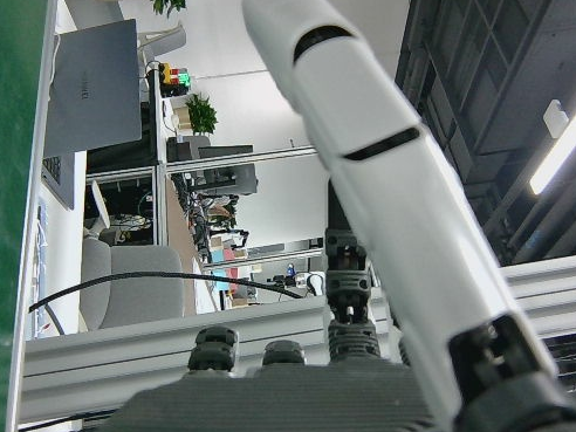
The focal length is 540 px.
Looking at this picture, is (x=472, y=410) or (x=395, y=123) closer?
(x=472, y=410)

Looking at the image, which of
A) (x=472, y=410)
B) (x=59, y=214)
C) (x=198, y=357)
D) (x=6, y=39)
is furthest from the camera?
(x=59, y=214)

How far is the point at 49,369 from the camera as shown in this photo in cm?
43.0

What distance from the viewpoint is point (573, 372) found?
45.8 cm

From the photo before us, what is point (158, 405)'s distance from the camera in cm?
12.2

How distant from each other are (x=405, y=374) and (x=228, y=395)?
0.042m

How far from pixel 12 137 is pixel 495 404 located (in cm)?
33.0

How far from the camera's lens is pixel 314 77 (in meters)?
0.146

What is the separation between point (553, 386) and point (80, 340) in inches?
16.47

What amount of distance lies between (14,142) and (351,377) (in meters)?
0.291

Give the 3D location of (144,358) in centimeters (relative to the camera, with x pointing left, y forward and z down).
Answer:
(11.4, 43.3, 11.4)

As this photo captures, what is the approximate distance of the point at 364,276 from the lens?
9.13 inches

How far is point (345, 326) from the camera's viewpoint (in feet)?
0.741

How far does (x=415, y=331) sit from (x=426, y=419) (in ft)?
0.061

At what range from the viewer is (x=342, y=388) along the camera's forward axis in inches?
4.82

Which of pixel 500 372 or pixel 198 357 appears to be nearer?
pixel 500 372

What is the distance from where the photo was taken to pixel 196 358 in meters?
0.228

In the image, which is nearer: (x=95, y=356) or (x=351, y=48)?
(x=351, y=48)

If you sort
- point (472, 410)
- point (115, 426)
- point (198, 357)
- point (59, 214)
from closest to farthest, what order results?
point (472, 410)
point (115, 426)
point (198, 357)
point (59, 214)

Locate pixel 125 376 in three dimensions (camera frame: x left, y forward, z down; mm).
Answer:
(127, 426, 126)

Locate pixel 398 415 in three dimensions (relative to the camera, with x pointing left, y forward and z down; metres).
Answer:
(-0.022, 0.107, 0.039)

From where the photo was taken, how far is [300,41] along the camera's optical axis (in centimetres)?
15.3

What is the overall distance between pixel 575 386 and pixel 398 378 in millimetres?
408
